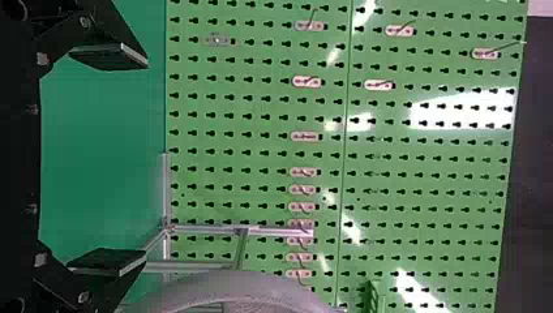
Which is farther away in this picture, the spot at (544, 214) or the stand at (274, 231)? the spot at (544, 214)
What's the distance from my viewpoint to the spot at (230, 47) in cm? 75.7 centimetres
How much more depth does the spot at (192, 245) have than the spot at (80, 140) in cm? 38.4 centimetres
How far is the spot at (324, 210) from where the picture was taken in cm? 80.8 centimetres
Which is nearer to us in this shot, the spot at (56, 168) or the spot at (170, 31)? the spot at (56, 168)
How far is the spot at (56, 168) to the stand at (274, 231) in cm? 54.3 centimetres
